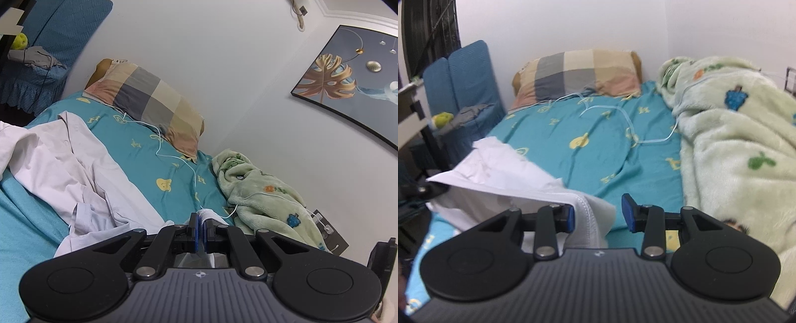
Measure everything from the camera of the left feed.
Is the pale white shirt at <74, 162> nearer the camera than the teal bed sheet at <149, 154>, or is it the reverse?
The pale white shirt

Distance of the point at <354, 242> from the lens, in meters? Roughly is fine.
About 0.58 meters

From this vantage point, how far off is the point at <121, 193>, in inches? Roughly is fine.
About 13 inches

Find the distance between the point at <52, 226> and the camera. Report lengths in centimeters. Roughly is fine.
About 19 centimeters

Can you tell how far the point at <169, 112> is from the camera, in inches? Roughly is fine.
About 40 inches

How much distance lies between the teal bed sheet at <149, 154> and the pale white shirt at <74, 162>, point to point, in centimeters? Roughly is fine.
About 37 centimeters

